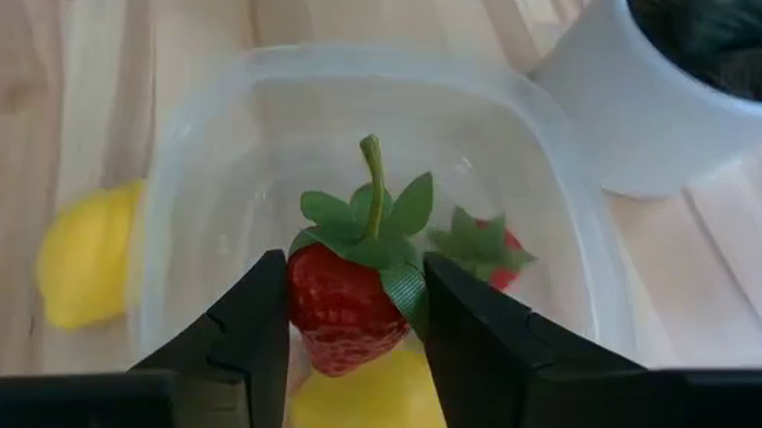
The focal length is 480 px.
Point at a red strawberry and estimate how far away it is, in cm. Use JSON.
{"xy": [341, 307], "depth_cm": 9.5}
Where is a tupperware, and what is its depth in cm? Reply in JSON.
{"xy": [220, 107], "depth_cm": 19.4}
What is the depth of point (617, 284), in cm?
17.5
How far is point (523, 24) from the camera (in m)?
0.289
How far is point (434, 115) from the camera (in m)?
0.225
